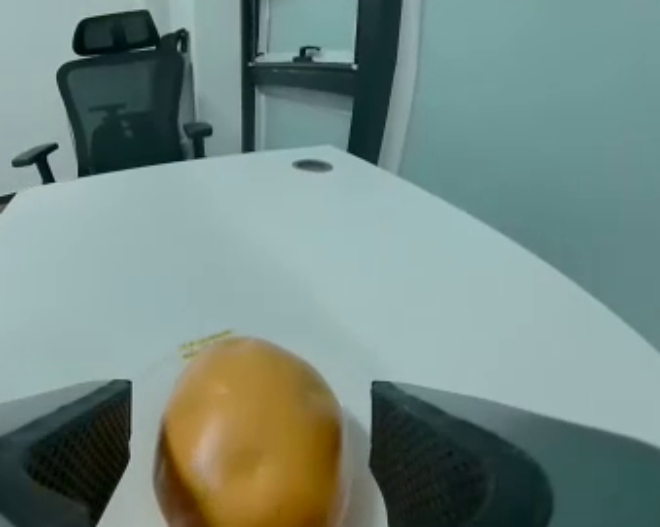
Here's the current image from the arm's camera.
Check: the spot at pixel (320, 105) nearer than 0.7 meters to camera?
no

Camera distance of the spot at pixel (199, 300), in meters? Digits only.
0.210

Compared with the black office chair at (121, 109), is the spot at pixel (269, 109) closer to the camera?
no

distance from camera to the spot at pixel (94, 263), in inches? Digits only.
8.4

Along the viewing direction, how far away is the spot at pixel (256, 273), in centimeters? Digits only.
25.0

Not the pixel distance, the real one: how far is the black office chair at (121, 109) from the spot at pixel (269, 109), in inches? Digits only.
31.8

